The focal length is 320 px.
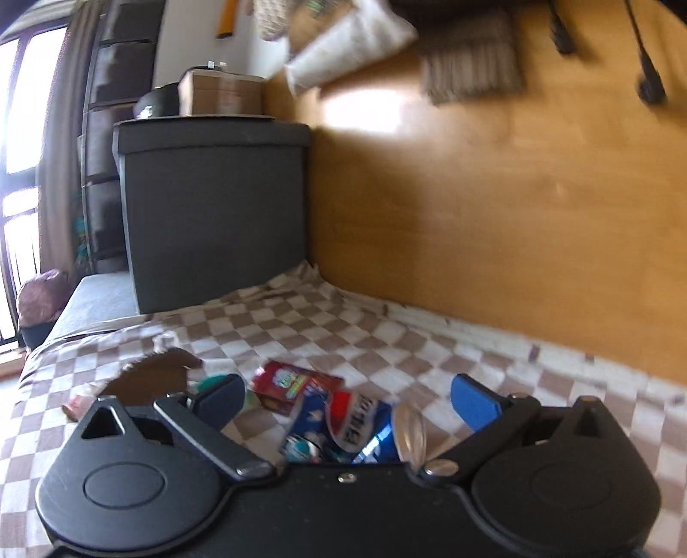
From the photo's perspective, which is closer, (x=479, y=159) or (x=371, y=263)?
(x=479, y=159)

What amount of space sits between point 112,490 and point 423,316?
436mm

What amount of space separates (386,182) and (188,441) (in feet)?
1.515

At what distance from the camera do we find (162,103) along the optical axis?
655mm

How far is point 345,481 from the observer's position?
0.175ft

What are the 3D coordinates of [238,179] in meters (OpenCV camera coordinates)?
(-0.201, -0.210, 0.515)

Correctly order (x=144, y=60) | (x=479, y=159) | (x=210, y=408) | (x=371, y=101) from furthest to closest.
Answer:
(x=144, y=60)
(x=371, y=101)
(x=479, y=159)
(x=210, y=408)

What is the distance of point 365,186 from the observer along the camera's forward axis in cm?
50.2

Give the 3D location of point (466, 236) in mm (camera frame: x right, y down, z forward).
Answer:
(146, -78, 382)

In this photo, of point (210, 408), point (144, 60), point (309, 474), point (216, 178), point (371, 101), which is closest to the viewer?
point (309, 474)

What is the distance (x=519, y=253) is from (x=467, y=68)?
0.227m

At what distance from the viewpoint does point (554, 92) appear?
240mm

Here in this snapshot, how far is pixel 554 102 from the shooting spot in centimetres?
24.4

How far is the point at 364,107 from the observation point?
462 millimetres

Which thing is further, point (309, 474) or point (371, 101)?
point (371, 101)

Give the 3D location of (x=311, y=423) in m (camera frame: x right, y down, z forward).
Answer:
(-0.028, 0.087, 0.210)

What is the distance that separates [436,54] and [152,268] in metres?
0.528

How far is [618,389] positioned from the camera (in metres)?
0.241

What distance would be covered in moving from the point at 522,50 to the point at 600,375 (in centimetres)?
37.7

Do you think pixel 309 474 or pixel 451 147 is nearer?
pixel 309 474

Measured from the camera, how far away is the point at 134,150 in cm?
38.1

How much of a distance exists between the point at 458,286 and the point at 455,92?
0.249 meters

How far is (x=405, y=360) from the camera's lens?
0.380m
